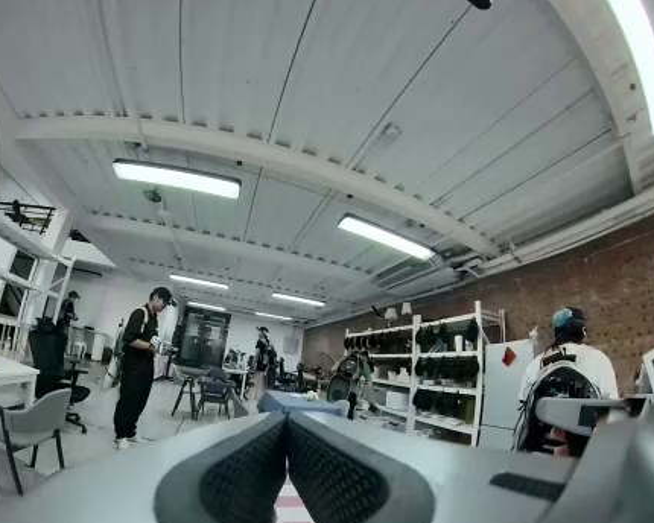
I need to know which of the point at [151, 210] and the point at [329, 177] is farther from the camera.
point at [151, 210]
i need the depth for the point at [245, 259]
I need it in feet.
12.6
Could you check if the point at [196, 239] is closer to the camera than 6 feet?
no
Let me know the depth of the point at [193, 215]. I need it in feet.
9.0
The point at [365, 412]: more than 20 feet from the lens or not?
no
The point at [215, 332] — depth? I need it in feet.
14.1
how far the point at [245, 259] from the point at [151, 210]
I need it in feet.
5.7
